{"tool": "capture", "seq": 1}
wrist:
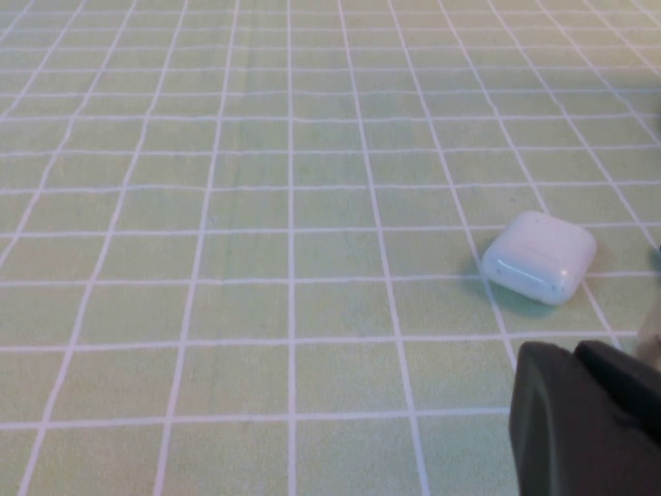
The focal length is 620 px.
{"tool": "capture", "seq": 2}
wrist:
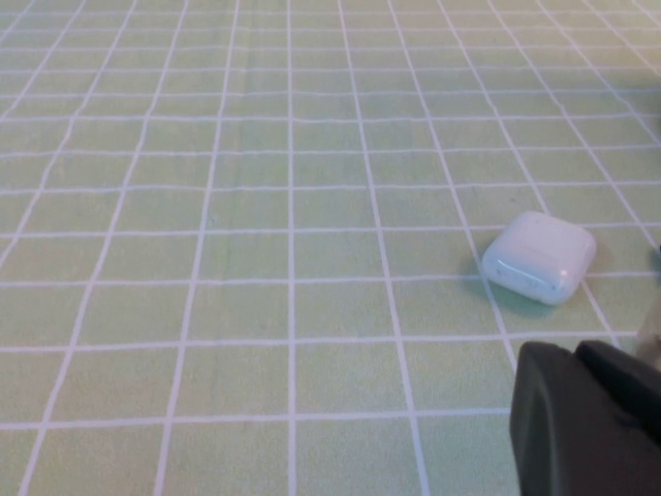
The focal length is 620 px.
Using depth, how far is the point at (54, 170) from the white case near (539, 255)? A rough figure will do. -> 0.28 m
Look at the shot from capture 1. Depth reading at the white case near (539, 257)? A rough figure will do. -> 0.29 m
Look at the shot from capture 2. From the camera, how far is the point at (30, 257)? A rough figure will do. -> 0.32 m
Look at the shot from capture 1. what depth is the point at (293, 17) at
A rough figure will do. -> 0.56 m
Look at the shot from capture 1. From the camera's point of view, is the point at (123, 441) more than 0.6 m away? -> no
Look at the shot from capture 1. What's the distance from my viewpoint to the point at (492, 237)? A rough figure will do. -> 0.34 m
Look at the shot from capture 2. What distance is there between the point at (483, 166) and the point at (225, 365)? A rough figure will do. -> 0.21 m
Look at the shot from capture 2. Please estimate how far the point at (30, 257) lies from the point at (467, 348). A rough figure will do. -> 0.22 m
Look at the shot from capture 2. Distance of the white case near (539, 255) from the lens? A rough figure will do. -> 0.29 m
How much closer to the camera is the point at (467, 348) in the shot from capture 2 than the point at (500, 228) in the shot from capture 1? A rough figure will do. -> 0.06 m
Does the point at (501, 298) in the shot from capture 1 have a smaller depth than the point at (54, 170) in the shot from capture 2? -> yes
